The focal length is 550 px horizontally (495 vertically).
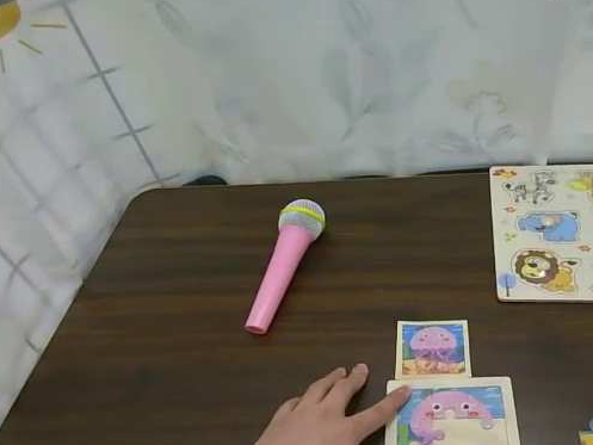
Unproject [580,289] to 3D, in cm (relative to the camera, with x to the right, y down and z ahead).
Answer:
(28.0, 7.3, 50.6)

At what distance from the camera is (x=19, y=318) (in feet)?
1.911

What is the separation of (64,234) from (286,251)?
253 mm

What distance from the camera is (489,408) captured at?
1.455ft

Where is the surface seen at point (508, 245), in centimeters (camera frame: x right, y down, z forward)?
(22.9, 2.7, 57.1)

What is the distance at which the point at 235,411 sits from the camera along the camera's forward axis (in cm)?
49.7

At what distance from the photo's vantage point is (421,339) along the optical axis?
1.692 ft

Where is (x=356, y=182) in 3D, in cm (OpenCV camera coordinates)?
(8.1, -5.9, 73.0)

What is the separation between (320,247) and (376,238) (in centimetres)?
6.5

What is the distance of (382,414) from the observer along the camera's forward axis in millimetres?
445

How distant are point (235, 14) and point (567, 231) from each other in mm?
419

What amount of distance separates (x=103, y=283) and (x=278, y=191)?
0.238 m

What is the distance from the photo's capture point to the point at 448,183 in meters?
0.679

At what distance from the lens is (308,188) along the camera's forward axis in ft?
2.421

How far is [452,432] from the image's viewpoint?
43.8 centimetres

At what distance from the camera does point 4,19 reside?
586 millimetres
